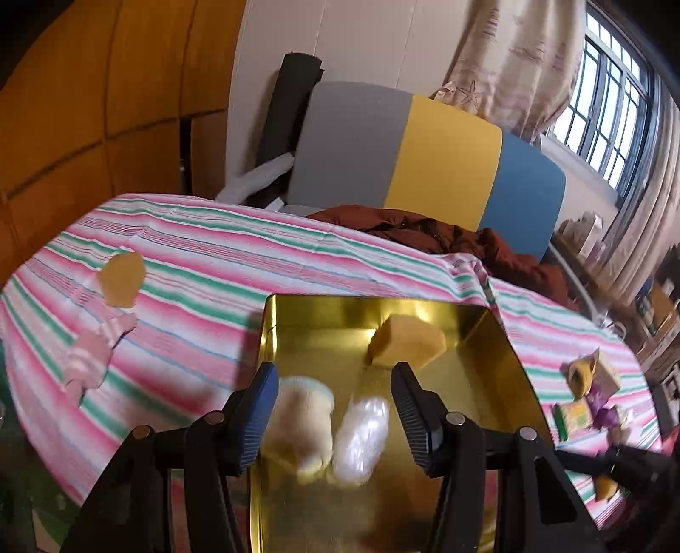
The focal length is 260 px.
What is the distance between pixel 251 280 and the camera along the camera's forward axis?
328mm

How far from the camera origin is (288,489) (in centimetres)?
16.2

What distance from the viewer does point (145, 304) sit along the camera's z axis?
26.5 cm

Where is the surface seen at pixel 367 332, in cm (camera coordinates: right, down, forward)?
(3.7, 4.0, 29.3)

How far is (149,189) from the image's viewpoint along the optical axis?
0.705 metres

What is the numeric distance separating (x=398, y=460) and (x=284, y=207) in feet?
2.987

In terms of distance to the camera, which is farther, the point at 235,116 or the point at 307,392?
the point at 235,116

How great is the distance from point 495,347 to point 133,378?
0.400 meters

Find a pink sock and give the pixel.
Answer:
[102,345]

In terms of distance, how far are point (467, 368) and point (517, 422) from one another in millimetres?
94

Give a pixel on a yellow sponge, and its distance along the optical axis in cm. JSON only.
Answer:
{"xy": [405, 346], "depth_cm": 23.4}

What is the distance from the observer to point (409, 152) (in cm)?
77.0

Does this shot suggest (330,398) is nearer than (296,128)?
Yes

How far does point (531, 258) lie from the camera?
678 mm

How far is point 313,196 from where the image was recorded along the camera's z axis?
915mm

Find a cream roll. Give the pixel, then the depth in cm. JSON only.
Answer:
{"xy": [304, 420], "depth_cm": 17.2}

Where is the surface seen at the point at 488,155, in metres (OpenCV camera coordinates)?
(0.549, -0.504, 0.715)

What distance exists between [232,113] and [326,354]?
4.302ft

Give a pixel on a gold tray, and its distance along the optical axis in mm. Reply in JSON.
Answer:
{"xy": [517, 366], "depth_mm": 229}

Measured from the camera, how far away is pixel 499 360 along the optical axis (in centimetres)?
25.5

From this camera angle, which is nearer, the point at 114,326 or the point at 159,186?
the point at 114,326

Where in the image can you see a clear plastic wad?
(361, 429)
